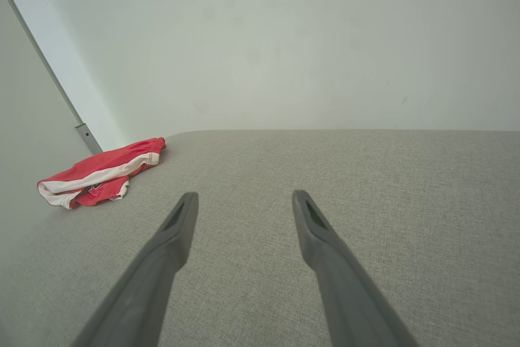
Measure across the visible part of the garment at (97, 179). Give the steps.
Real size ~ 20.9 cm
Edge pixels: (42, 196), (158, 161)
Apparent size = sqrt((158 - 42)**2 + (196 - 161)**2) = 121 px
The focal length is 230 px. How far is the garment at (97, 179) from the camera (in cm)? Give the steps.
Depth = focal length * real size / apparent size = 230 * 20.9 / 121 = 39.7 cm
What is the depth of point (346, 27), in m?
0.448
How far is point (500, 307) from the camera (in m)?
0.133
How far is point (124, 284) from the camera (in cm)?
6.2
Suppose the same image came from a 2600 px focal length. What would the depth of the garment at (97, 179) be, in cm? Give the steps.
Depth = focal length * real size / apparent size = 2600 * 20.9 / 121 = 449.1 cm
